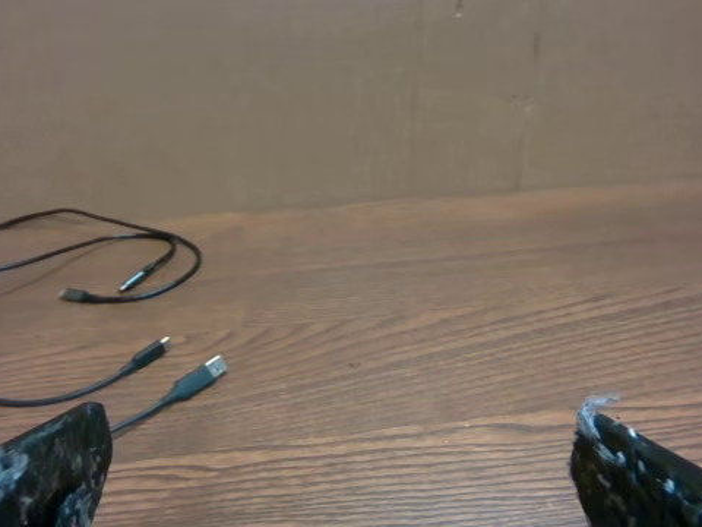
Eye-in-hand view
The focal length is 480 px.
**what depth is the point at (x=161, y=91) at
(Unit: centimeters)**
Around 53.9 centimetres

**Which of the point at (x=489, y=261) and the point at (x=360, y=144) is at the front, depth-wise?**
The point at (x=489, y=261)

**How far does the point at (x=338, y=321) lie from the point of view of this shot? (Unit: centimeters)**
Around 40.3 centimetres

